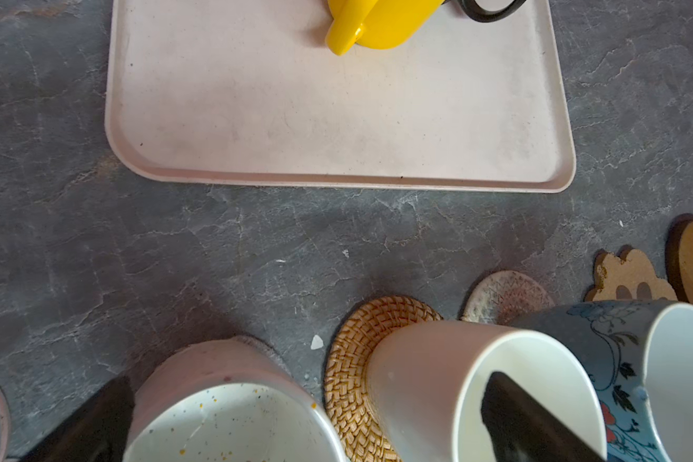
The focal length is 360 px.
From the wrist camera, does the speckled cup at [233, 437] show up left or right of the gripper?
Confirmed: left.
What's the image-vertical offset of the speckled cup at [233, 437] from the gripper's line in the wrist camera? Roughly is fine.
0.12m down in the tool frame.
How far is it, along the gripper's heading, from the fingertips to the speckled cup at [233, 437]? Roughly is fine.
0.06m along the approach axis.
